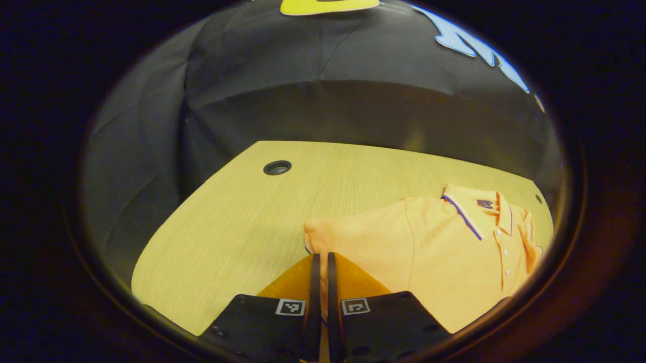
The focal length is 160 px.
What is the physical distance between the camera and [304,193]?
0.256m

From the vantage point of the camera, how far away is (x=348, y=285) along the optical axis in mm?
86

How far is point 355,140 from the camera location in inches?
15.91

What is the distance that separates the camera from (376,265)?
0.463 feet

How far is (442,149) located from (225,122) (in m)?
0.701

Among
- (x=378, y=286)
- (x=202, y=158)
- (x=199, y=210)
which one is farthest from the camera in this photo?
(x=202, y=158)

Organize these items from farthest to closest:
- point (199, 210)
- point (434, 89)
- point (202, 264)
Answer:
point (434, 89), point (199, 210), point (202, 264)

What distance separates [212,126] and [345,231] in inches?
25.29

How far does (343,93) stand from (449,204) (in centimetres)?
35.3

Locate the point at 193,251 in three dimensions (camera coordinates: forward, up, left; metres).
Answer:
(0.141, -0.098, 0.168)

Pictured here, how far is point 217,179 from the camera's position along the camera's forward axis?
289 millimetres

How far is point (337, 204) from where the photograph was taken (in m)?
0.231

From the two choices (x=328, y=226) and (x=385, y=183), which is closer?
(x=328, y=226)

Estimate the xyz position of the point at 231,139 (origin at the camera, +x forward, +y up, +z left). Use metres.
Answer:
(0.507, 0.189, 0.336)

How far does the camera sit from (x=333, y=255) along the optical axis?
0.436ft

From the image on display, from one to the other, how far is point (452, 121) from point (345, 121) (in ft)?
0.943

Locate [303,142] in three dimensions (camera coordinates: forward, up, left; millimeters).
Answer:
(429, 133, 52)

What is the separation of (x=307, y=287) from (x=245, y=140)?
0.544m

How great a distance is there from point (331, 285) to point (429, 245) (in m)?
0.145

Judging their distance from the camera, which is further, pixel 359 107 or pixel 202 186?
pixel 359 107

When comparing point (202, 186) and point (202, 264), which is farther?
point (202, 186)

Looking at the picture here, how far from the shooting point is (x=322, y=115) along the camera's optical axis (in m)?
0.381

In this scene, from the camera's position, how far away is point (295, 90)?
0.352 metres
